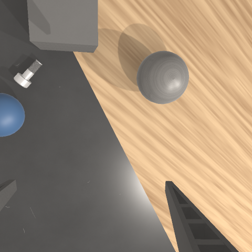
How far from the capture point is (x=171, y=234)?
318 millimetres

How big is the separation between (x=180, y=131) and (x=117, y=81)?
0.10 meters

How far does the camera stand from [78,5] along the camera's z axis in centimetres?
17.8

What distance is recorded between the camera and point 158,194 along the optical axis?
0.30m

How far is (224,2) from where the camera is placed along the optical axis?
0.26m

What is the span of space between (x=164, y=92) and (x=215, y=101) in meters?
0.11

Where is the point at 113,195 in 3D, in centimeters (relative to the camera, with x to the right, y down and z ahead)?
(-1.6, 9.1, 28.3)

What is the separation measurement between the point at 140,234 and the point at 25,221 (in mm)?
152

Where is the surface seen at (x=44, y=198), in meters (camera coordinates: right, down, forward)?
(-0.098, 0.088, 0.264)

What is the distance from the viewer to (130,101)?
0.26 metres

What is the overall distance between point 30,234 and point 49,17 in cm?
24.7

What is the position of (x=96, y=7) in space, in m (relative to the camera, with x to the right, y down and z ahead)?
(-0.025, -0.100, 0.181)

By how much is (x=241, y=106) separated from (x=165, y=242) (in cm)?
22.6

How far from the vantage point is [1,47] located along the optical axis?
22.1cm

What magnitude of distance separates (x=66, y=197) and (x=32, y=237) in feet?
0.21

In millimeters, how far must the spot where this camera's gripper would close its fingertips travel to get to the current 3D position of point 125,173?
173

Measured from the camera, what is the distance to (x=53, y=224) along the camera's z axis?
0.896 ft

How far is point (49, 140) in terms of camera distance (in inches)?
9.84

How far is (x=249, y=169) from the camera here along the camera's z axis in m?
0.32
